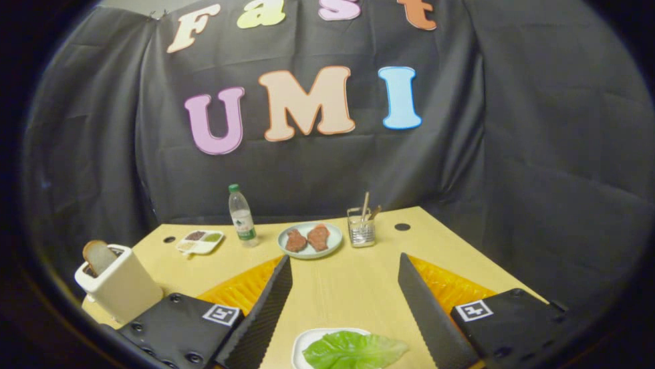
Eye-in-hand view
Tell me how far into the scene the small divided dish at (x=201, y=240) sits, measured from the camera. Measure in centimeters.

Around 69.3 centimeters.

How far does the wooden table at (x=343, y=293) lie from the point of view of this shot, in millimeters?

Around 469 millimeters.

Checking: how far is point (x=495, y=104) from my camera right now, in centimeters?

Around 72.4 centimeters.

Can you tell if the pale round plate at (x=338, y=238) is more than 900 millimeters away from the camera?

Nope.

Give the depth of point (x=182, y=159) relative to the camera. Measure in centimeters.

Around 88.0 centimeters.

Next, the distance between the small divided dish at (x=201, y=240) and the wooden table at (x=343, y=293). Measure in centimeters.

Around 55.2 centimeters.

